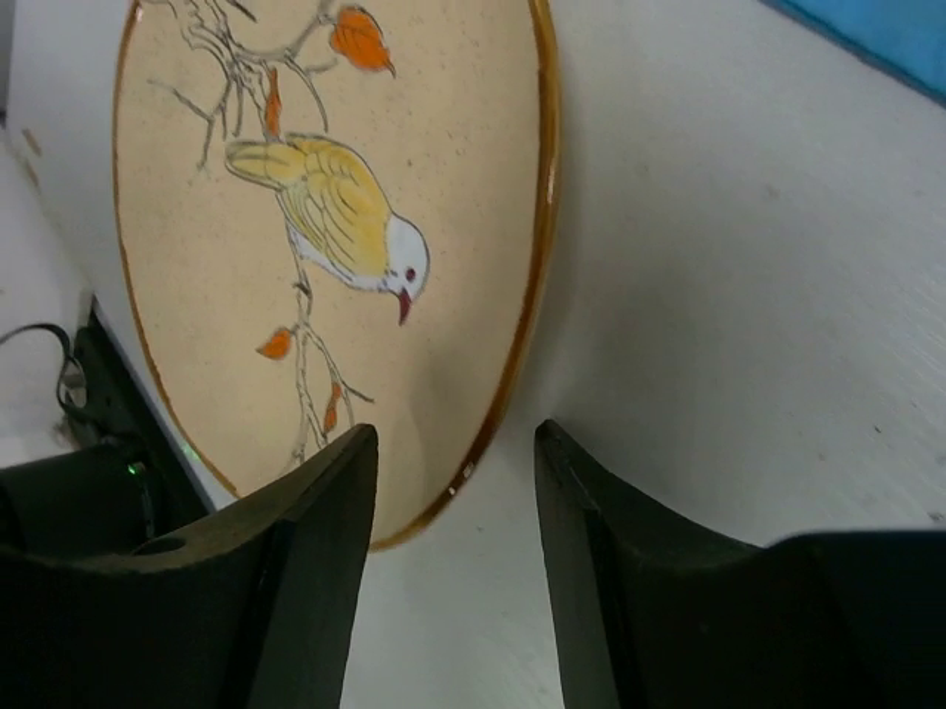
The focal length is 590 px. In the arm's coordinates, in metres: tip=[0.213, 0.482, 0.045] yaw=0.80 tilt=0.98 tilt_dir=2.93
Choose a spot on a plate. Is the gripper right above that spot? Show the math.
Plate: at (336, 169)
Spot straight below the gripper: (470, 430)
Error right in the picture ≈ -0.048 m
Error up in the picture ≈ 0.074 m
Picture right, in the arm's axes = (cos(yaw), sin(yaw)) = (cos(0.80), sin(0.80)) = (0.697, 0.717)
Picture up, in the arm's axes = (-sin(yaw), cos(yaw)) = (-0.717, 0.697)
Move = error right * picture right + error up * picture up = -0.048 * (0.697, 0.717) + 0.074 * (-0.717, 0.697) = (-0.087, 0.017) m
New position = tip + move = (0.213, 0.482) + (-0.087, 0.017) = (0.126, 0.499) m
Length of the move = sqrt((-0.087)^2 + 0.017^2) = 0.089 m
Lined up (within 0.02 m)? 0.089 >= 0.02, so no
